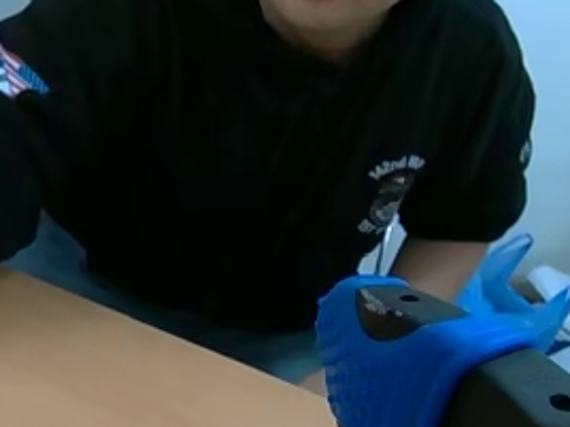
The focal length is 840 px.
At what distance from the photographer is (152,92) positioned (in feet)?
2.266

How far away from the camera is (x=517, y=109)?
769 millimetres

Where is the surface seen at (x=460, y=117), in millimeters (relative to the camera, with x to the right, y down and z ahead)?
(145, -80, 752)

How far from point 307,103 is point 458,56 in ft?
0.425

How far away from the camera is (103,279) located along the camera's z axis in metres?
0.898

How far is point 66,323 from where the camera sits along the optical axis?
25.41 inches

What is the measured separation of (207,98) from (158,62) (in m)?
0.050

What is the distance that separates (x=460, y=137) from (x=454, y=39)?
0.091 meters

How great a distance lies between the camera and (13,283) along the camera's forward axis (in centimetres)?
65.9

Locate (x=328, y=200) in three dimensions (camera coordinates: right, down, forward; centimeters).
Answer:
(3.6, -1.0, 75.2)

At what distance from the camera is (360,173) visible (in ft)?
2.423

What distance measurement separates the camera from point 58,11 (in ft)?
2.119

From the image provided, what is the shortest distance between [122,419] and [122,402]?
0.017 metres

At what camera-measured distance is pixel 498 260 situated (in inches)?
75.85

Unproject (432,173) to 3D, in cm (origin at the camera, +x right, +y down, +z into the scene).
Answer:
(13.0, -3.5, 79.1)

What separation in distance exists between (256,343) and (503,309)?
41.47 inches

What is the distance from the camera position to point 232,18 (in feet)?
2.149
